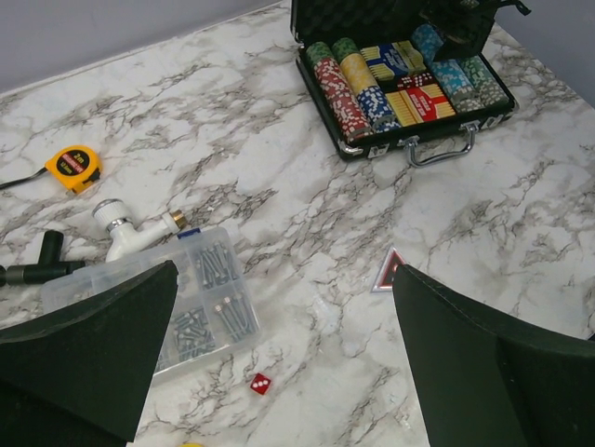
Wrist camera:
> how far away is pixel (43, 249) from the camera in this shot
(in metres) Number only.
0.415
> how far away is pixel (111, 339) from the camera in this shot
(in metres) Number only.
0.099
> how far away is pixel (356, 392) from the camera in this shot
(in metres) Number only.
0.402
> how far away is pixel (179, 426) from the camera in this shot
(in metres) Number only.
0.372
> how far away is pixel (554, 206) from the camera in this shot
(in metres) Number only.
0.527
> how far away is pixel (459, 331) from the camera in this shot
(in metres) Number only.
0.090
